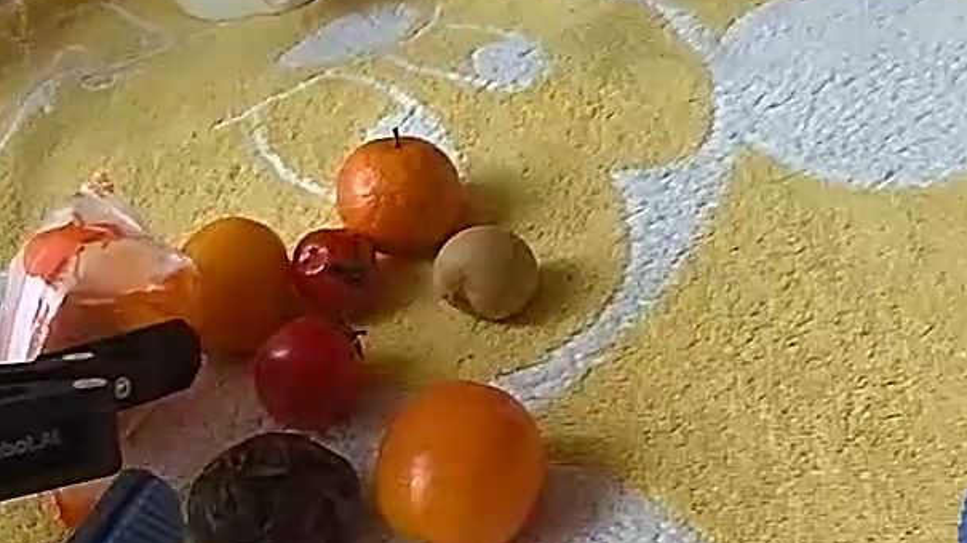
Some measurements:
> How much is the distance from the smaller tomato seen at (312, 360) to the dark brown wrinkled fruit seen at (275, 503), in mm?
49 mm
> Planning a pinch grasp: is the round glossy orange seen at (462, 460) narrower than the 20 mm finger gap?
no
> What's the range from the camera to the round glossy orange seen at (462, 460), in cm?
20.6 cm
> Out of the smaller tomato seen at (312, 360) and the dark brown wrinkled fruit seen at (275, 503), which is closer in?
the dark brown wrinkled fruit
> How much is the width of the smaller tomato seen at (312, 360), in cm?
3.1 cm
